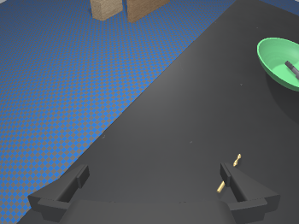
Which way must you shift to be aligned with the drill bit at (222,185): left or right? Right.
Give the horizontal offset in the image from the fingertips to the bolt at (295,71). 24.4 cm right.
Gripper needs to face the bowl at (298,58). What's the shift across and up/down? 27.6 cm right, then 9.4 cm up.
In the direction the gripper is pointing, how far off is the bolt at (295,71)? 19.5 cm.
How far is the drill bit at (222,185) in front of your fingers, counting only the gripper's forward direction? 5.3 cm.
